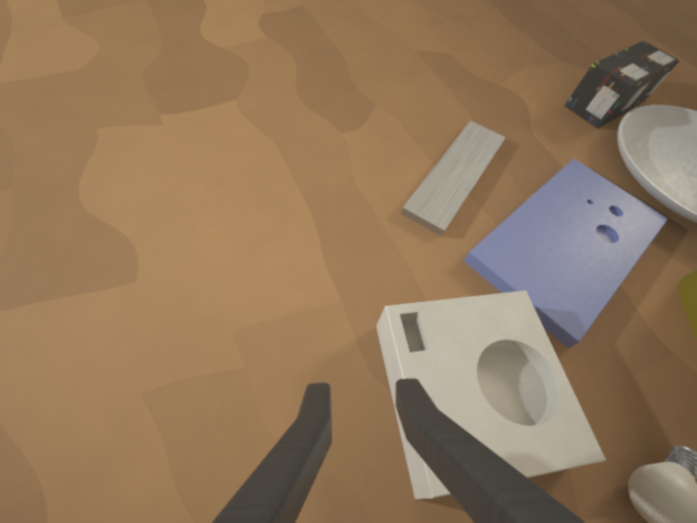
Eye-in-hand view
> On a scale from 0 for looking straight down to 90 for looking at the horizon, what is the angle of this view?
33°
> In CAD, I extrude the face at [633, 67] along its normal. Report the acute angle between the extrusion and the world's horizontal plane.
90°
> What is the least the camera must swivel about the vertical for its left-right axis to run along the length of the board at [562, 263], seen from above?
43°
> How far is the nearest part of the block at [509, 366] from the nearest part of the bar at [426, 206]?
2 inches
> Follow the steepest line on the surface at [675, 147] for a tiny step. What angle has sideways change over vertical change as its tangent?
90°
